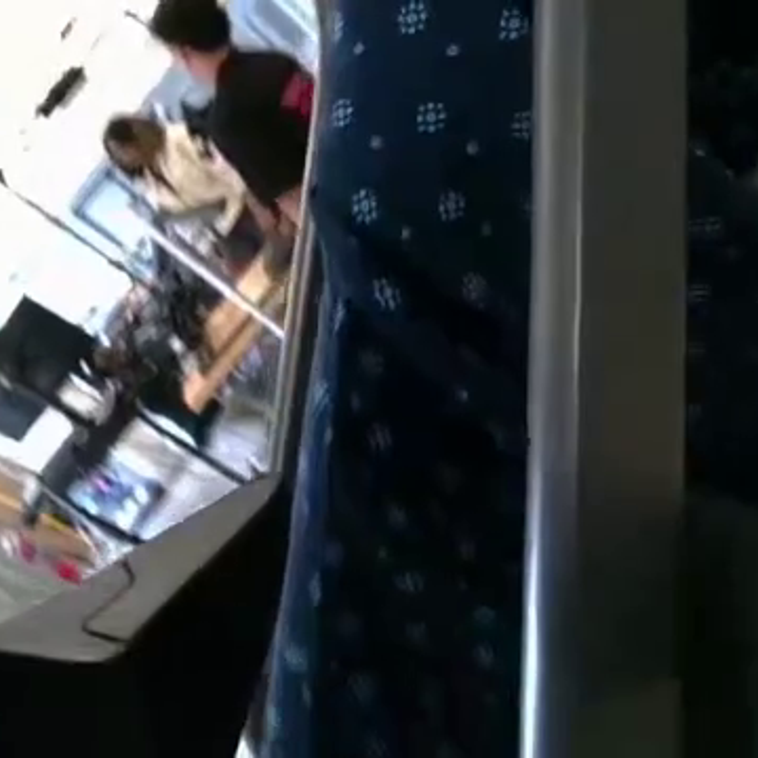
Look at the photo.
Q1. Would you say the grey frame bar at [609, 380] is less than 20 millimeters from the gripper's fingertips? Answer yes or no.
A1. No.

